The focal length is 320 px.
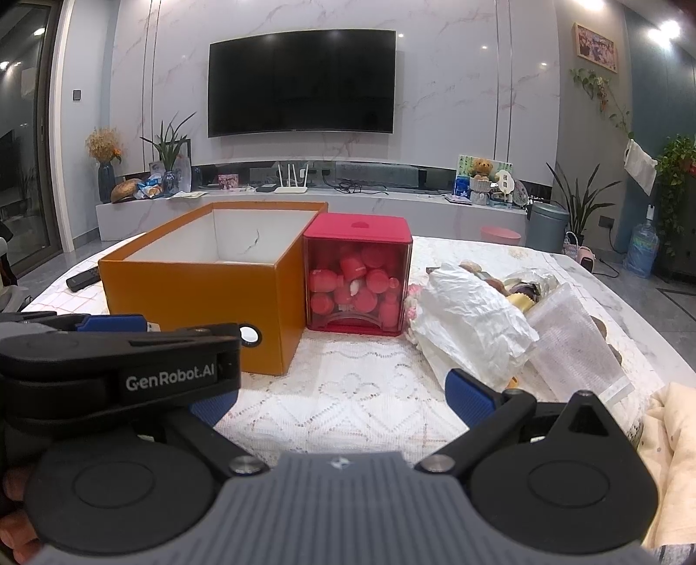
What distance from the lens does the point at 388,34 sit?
1.425 m

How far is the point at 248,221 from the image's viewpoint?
52.5cm

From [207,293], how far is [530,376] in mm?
333

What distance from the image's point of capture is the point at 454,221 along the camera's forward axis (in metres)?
1.751

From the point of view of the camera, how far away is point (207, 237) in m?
0.515

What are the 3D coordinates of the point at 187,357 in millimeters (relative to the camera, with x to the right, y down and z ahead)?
(-52, 21, 99)

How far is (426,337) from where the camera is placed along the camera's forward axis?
296 mm

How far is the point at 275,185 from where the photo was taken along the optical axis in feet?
6.220

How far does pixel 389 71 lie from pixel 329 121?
18.41 inches

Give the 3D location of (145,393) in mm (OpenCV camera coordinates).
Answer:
(-61, 31, 83)

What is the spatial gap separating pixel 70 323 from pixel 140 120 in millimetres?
2526

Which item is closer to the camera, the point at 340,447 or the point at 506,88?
the point at 340,447

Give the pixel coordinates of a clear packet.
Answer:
(573,347)

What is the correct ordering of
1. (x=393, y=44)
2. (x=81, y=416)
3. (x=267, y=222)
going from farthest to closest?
(x=393, y=44)
(x=267, y=222)
(x=81, y=416)

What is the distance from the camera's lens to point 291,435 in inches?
9.52

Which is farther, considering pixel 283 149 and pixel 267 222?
pixel 283 149

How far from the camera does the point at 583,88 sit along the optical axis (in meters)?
1.448

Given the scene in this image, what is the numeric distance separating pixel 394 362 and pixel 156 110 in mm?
2453

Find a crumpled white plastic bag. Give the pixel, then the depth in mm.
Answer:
[470,326], 261 mm
